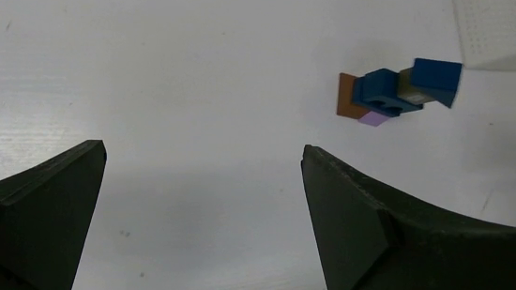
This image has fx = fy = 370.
The arm's lateral step to align the jaws with the dark blue block located at (375, 89) is 6.7 inches right.
From the fingertips, the distance to the brown-orange block located at (345, 108) comes to 12.3 inches.
The remaining forward travel before the fingers are even with the lavender block located at (372, 119) is 7.4 inches.
Measured against the claw, the lavender block located at (372, 119) lies right.
Only counting the approach direction, the dark blue block located at (375, 89) is forward of the fingertip plane by 7.0 inches.
